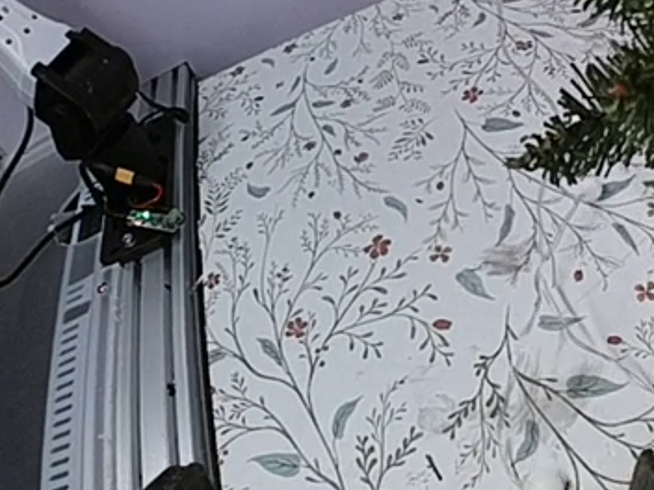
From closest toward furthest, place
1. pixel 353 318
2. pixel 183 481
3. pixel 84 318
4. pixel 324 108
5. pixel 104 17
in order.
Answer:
pixel 183 481 < pixel 353 318 < pixel 84 318 < pixel 324 108 < pixel 104 17

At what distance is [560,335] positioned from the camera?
1.080 ft

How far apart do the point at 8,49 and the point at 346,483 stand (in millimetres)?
415

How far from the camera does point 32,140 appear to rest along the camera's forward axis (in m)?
0.77

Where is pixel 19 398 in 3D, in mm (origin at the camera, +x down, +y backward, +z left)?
(127, -463, 248)

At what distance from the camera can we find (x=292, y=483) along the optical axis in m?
0.34

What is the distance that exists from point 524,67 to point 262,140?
9.42 inches

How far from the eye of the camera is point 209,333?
17.10 inches

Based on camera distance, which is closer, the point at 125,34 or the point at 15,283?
the point at 15,283

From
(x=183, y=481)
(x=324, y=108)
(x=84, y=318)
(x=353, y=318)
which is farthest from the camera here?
(x=324, y=108)

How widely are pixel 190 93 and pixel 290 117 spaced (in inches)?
7.33

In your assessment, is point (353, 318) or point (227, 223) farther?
point (227, 223)

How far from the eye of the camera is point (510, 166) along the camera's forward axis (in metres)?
0.43

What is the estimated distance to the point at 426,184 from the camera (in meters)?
0.45

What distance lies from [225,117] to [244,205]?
14.5 centimetres

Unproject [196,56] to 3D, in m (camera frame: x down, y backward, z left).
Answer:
(-0.228, -0.746, 0.165)

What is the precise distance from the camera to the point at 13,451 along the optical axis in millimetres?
426

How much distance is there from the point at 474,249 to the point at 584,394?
12.4 centimetres

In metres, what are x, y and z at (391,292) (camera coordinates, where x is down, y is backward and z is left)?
(0.030, -0.397, -0.040)

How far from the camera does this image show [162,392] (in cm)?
41.4

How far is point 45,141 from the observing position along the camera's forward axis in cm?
75.8

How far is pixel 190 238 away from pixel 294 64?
233 mm

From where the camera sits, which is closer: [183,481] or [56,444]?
[183,481]
